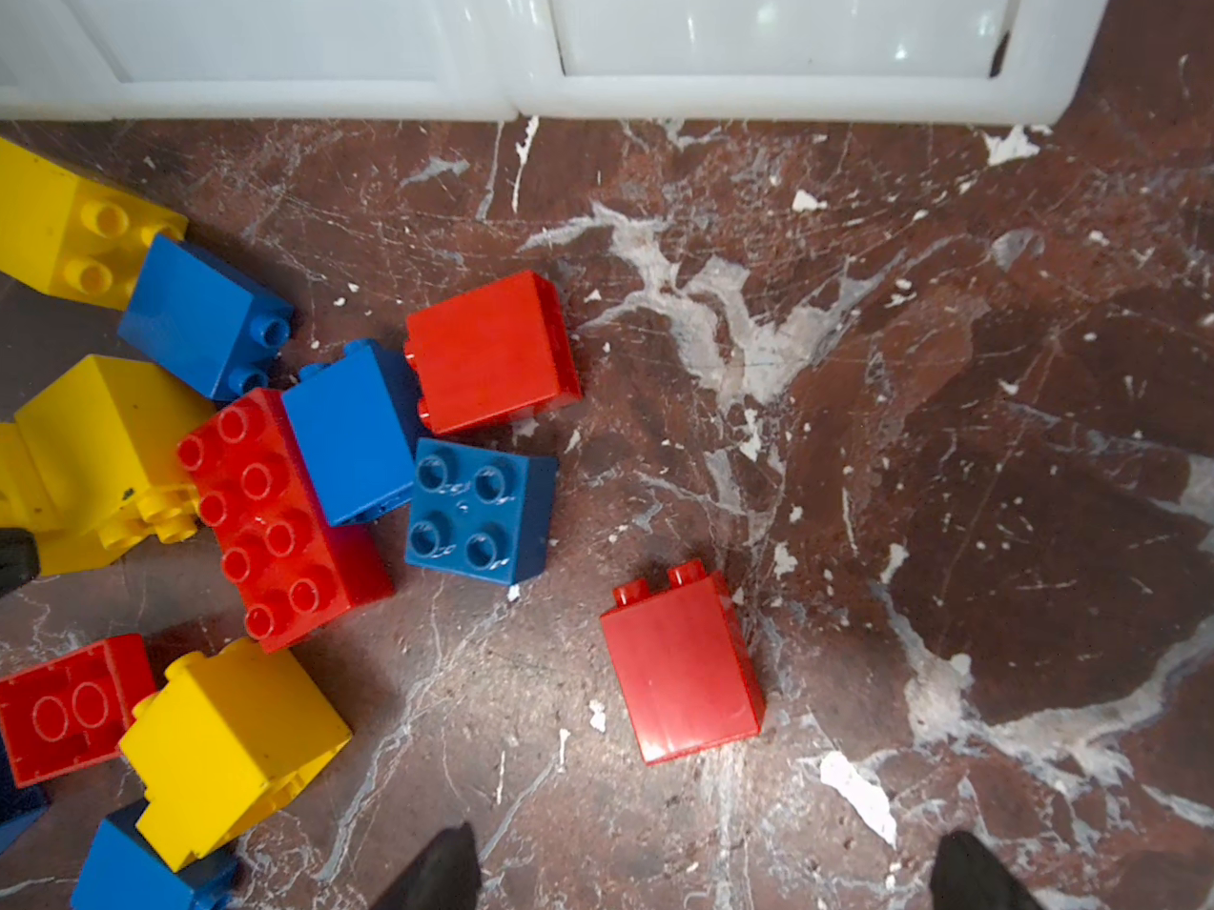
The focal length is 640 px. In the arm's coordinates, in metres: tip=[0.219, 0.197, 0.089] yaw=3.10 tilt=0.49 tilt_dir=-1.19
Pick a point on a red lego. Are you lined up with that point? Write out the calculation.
Red lego: pixel (672, 636)
Spot straight below the gripper: (749, 700)
Offset right in the image ≈ -0.020 m
Offset up in the image ≈ 0.014 m
Image right, in the arm's axes = (cos(yaw), sin(yaw)) = (cos(3.10), sin(3.10)) = (-0.999, 0.042)
Image up, in the arm's axes = (-sin(yaw), cos(yaw)) = (-0.042, -0.999)
Move = offset right × image right + offset up × image up = -0.020 × (-0.999, 0.042) + 0.014 × (-0.042, -0.999) = (0.019, -0.015) m
New position = tip + move = (0.219, 0.197) + (0.019, -0.015) = (0.238, 0.182) m
Length of the move = √(0.019² + (-0.015)²) = 0.024 m
Lined up (within 0.02 m)? 0.024 ≥ 0.02, so no
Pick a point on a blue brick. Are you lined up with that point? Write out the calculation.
Blue brick: pixel (201, 322)
Spot straight below the gripper: (749, 700)
Offset right in the image ≈ -0.158 m
Offset up in the image ≈ 0.095 m
Image right, in the arm's axes = (cos(yaw), sin(yaw)) = (cos(3.10), sin(3.10)) = (-0.999, 0.042)
Image up, in the arm's axes = (-sin(yaw), cos(yaw)) = (-0.042, -0.999)
Move = offset right × image right + offset up × image up = -0.158 × (-0.999, 0.042) + 0.095 × (-0.042, -0.999) = (0.154, -0.102) m
New position = tip + move = (0.219, 0.197) + (0.154, -0.102) = (0.373, 0.095) m
Length of the move = √(0.154² + (-0.102)²) = 0.185 m
Lined up (within 0.02 m)? 0.185 ≥ 0.02, so no
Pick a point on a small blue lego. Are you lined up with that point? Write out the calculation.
Small blue lego: pixel (157, 909)
Spot straight below the gripper: (749, 700)
Offset right in the image ≈ -0.182 m
Offset up in the image ≈ -0.072 m
Image right, in the arm's axes = (cos(yaw), sin(yaw)) = (cos(3.10), sin(3.10)) = (-0.999, 0.042)
Image up, in the arm's axes = (-sin(yaw), cos(yaw)) = (-0.042, -0.999)
Move = offset right × image right + offset up × image up = -0.182 × (-0.999, 0.042) + (-0.072) × (-0.042, -0.999) = (0.185, 0.064) m
New position = tip + move = (0.219, 0.197) + (0.185, 0.064) = (0.404, 0.261) m
Length of the move = √(0.185² + 0.064²) = 0.196 m
Lined up (within 0.02 m)? 0.196 ≥ 0.02, so no
